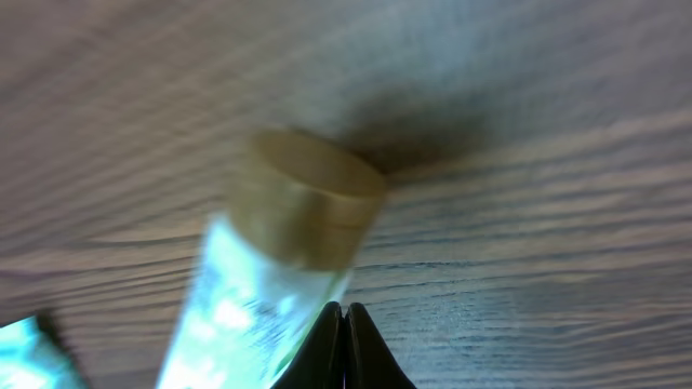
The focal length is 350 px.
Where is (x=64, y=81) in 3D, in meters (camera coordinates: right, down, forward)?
(-0.123, -0.049, 0.153)

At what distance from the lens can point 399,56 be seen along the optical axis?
12.5cm

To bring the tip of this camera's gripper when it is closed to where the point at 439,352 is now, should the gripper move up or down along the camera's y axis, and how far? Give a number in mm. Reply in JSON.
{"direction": "down", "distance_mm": 32}

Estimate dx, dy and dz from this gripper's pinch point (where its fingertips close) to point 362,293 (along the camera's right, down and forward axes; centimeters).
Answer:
(0.9, 0.7, 5.2)

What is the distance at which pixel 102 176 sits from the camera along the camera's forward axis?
15.9 centimetres

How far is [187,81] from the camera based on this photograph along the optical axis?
5.60 inches

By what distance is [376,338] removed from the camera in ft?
0.235

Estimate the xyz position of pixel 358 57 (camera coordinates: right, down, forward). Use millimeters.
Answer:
(6, -49, 128)

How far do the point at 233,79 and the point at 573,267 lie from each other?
14.8cm

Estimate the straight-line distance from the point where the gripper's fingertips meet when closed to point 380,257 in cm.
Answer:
5.0

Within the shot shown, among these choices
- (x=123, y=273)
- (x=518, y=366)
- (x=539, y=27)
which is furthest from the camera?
(x=123, y=273)

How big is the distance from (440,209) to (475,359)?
0.214 ft

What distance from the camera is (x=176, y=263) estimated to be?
16.1cm

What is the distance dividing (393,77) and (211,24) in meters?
0.074

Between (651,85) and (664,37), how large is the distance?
1.5cm

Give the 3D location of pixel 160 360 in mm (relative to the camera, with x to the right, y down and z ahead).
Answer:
(-92, 84, 175)

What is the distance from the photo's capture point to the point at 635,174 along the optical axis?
11.8cm

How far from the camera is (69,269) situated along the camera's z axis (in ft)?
0.571

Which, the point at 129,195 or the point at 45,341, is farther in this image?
the point at 45,341

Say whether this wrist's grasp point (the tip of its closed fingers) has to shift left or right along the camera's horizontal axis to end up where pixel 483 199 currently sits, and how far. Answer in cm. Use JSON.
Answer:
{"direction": "right", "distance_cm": 5.2}

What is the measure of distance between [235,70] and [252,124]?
2.2 centimetres

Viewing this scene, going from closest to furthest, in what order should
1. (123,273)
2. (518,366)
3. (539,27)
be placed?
(539,27)
(518,366)
(123,273)

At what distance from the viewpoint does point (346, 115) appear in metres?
0.133

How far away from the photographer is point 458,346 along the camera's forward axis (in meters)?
0.143

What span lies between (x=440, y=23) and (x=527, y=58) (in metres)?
0.032

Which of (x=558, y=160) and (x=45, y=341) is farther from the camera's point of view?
(x=45, y=341)

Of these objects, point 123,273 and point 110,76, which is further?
point 123,273
